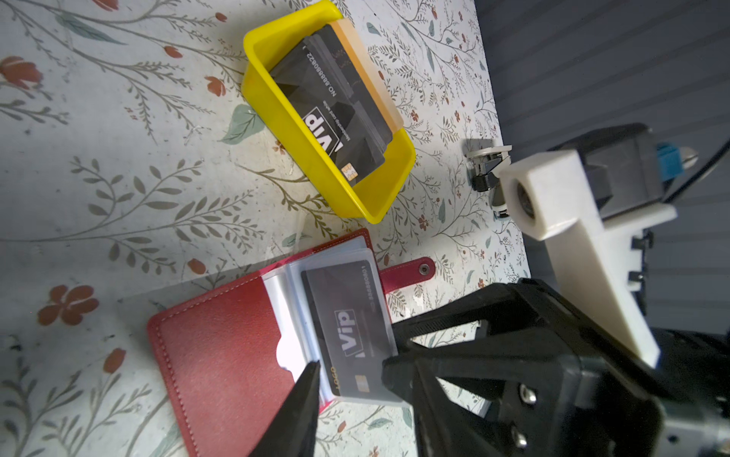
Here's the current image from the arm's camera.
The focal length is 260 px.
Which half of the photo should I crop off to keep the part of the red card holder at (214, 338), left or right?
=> right
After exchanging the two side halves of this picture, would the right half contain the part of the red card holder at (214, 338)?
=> yes
